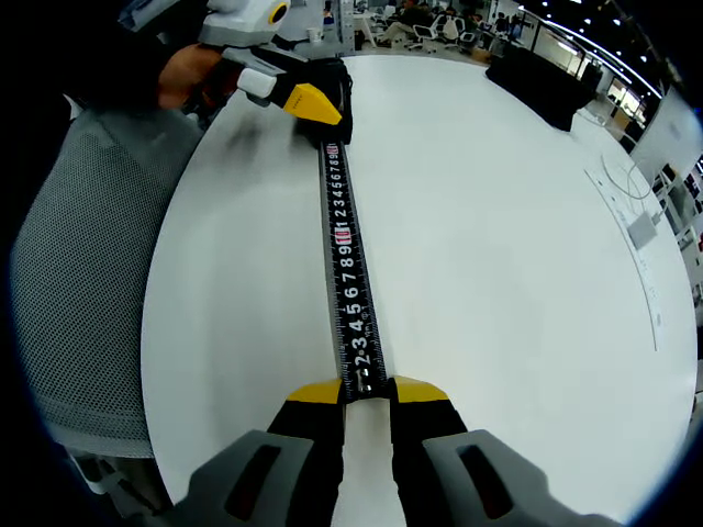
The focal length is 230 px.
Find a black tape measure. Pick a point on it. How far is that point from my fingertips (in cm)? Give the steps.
Where the fingertips would meet: at (367, 376), depth ≈ 12.5 cm
Black tape measure: at (359, 356), depth ≈ 11.8 cm
Forward = object depth − fingertip depth = 11.8 − 12.5 = -0.7 cm
Right of the fingertips ≈ -0.4 cm
Down from the fingertips ≈ -1.6 cm
Straight-line distance = √(forward² + right² + down²) = √((-0.7)² + (-0.4)² + (-1.6)²) = 1.8 cm
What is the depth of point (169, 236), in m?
0.18
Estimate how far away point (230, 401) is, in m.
0.12
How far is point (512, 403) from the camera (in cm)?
11.1
